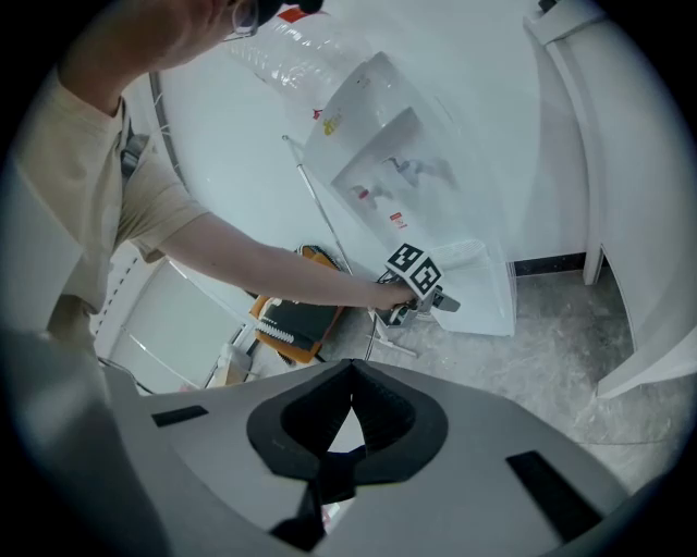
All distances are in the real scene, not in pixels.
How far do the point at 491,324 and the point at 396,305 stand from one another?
1.485 feet

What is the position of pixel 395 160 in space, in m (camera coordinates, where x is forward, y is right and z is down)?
(0.235, 0.075, -0.201)

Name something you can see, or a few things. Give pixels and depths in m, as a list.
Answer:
- white panel (488, 291): 0.399 m

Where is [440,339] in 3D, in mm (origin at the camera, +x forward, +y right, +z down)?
(674, 406, 271)

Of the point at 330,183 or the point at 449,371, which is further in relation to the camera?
the point at 449,371

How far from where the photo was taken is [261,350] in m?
2.50

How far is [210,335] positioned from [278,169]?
3.46m

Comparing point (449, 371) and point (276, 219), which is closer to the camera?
point (449, 371)

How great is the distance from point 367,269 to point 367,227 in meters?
0.73

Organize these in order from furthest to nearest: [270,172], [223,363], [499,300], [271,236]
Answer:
[223,363] → [271,236] → [270,172] → [499,300]

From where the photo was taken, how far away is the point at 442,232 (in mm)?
347

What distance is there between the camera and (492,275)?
356 mm

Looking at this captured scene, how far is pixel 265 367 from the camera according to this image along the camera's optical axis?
1986mm

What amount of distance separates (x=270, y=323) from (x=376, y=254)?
2.450 ft

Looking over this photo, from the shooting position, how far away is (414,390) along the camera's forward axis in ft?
0.22

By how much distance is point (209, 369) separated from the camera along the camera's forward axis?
98.86 inches

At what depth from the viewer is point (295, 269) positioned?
0.24 metres

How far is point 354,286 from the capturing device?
290mm
